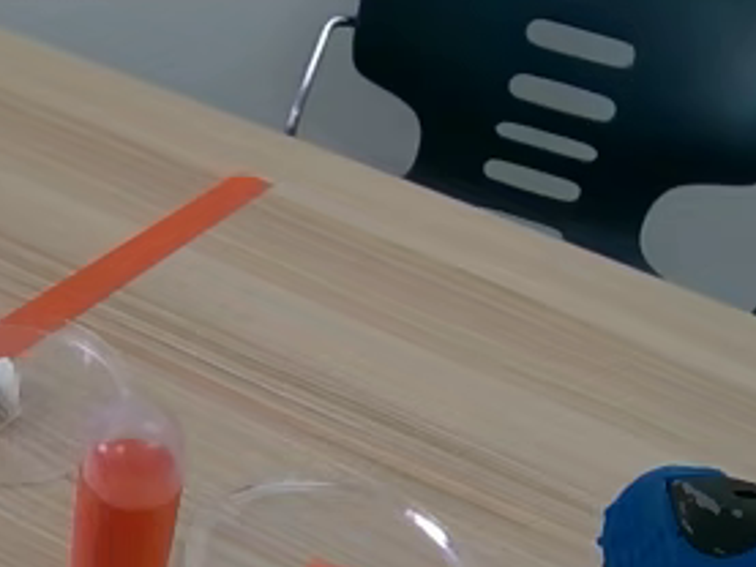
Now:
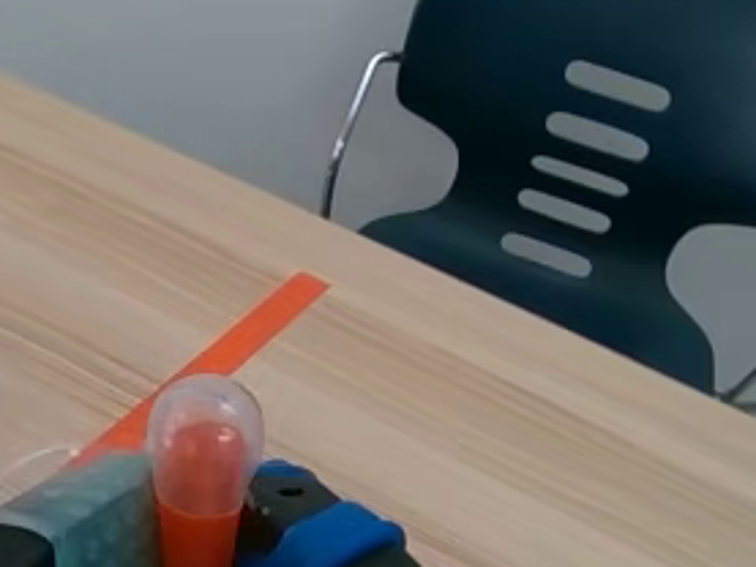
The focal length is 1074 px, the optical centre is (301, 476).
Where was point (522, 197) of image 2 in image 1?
[488, 168]
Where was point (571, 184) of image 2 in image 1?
[539, 150]
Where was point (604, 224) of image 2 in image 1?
[574, 193]
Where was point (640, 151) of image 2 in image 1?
[607, 111]
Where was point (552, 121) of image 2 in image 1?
[515, 83]
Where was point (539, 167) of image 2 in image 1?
[504, 134]
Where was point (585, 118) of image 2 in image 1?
[549, 79]
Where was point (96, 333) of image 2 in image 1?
[8, 223]
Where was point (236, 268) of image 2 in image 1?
[168, 167]
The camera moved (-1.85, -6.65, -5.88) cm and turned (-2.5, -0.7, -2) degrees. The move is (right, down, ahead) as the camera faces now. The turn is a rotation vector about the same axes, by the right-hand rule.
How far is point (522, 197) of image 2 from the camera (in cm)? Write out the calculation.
In image 1: (488, 168)
Lens distortion: small
With the camera's turn undone = (488, 168) rotated by (2.5, 0.7, 2) degrees = (516, 123)
Parallax in y = 123 - 197 = -74 px
Pixels from centre = 123 - 476 = -353 px
Depth = (focal length × move down - pixels from centre × move ahead) / parallax = (1074 × (-6.65) - (-353) × (-5.88)) / (-74) = (-7142.1 - 2075.64) / (-74) = -9217.74 / (-74) = 124.6 cm
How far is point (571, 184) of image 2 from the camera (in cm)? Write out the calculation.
In image 1: (539, 150)
Lens distortion: small
With the camera's turn undone = (539, 150) rotated by (2.5, 0.7, 2) degrees = (569, 106)
Parallax in y = 106 - 184 = -78 px
Pixels from centre = 106 - 476 = -370 px
Depth = (focal length × move down - pixels from centre × move ahead) / parallax = (1074 × (-6.65) - (-370) × (-5.88)) / (-78) = (-7142.1 - 2175.6) / (-78) = -9317.7 / (-78) = 119.5 cm
